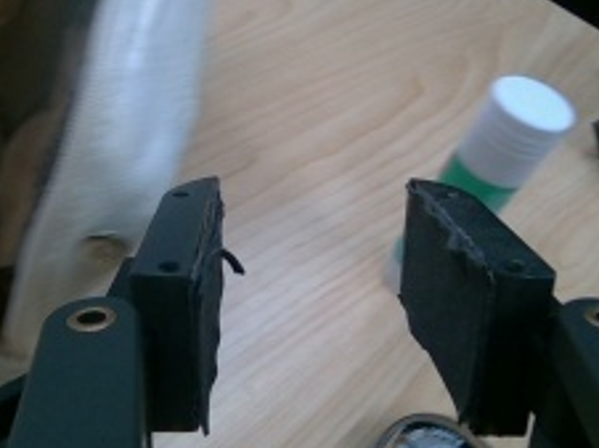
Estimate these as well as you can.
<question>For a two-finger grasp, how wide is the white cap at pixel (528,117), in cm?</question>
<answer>2.3</answer>
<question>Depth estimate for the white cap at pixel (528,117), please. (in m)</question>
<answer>0.167</answer>
